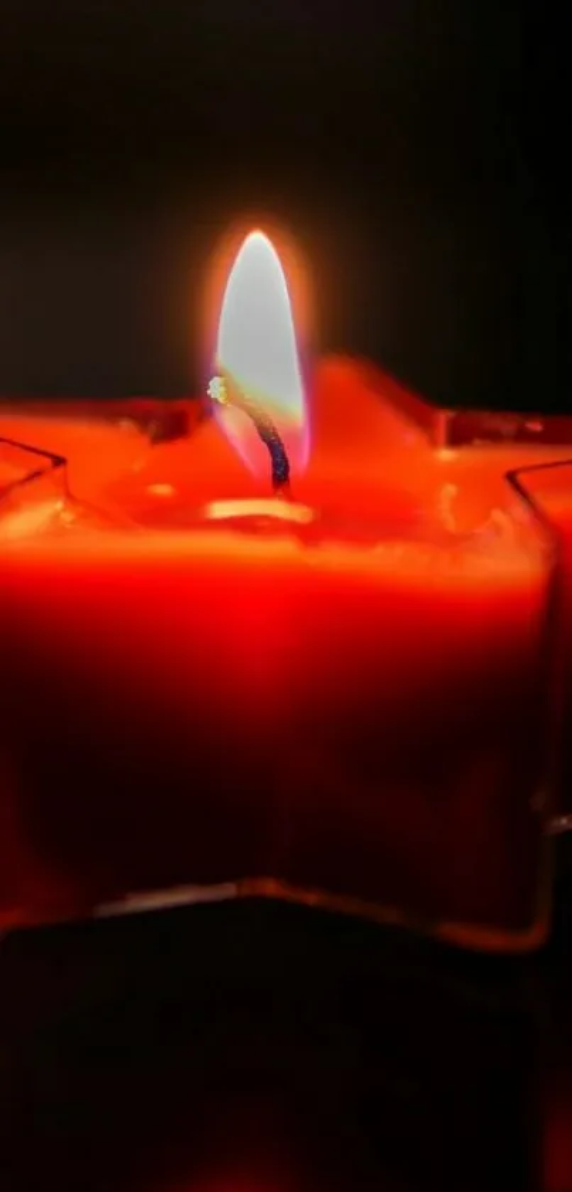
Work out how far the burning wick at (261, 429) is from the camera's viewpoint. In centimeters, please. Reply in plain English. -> It's roughly 16 cm from the lens.
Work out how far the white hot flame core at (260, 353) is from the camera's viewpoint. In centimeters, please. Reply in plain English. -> It's roughly 17 cm from the lens.
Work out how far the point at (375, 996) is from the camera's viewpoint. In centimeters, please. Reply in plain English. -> It's roughly 16 cm from the lens.
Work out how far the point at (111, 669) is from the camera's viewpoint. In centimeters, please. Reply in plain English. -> It's roughly 15 cm from the lens.
